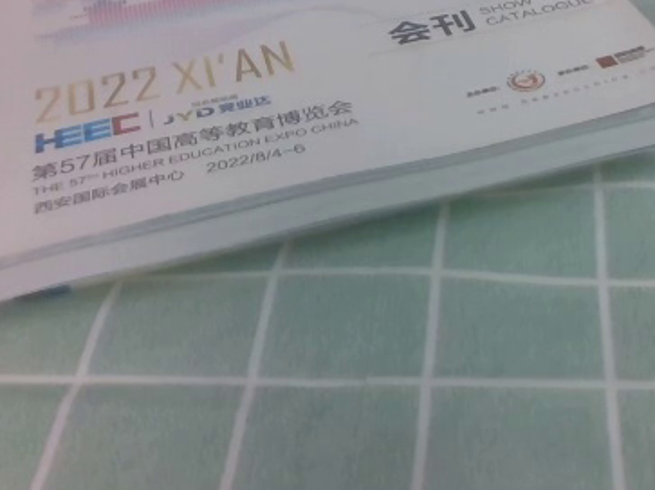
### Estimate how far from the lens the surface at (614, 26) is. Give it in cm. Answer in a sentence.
The surface at (614, 26) has a depth from the camera of 33.6 cm.

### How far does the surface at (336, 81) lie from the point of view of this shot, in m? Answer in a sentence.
From the viewpoint of this photo, the surface at (336, 81) is 0.331 m away.

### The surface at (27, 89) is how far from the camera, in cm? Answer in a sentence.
Seen from the camera, the surface at (27, 89) lies at a depth of 34.9 cm.

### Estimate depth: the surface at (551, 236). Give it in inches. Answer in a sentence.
Along the camera's viewing axis, the surface at (551, 236) is 12.0 in out.

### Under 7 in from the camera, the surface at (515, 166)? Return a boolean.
false

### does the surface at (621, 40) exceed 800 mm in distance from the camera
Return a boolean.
false

